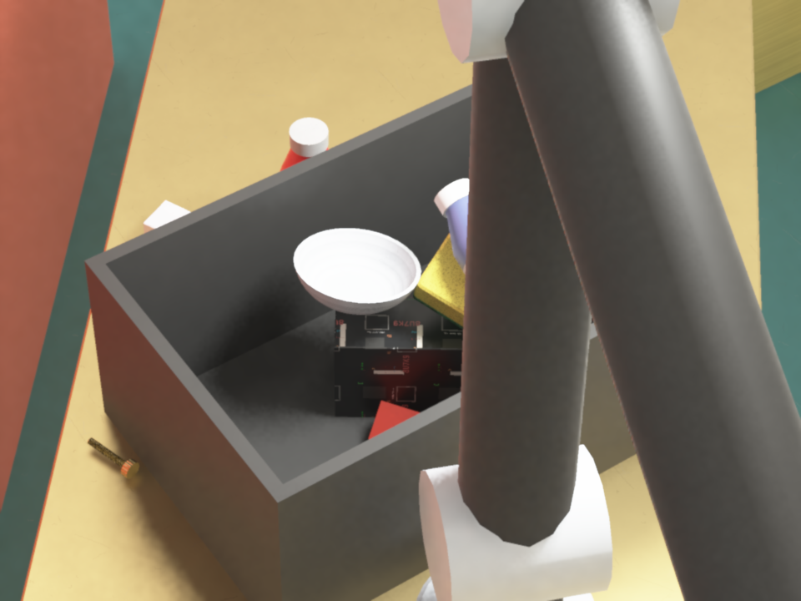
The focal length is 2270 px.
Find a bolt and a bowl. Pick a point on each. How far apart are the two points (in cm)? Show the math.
Bolt: pixel (126, 467), depth ≈ 169.8 cm
Bowl: pixel (356, 270), depth ≈ 170.5 cm
Offset across the image ≈ 22.6 cm
Depth offset = 170.5 − 169.8 = 0.7 cm
Total distance = √(offset across the image² + depth offset²) = √(22.6² + 0.7²) = 22.6 cm
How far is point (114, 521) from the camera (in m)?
1.680
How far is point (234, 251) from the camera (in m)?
1.699
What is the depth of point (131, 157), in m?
1.940
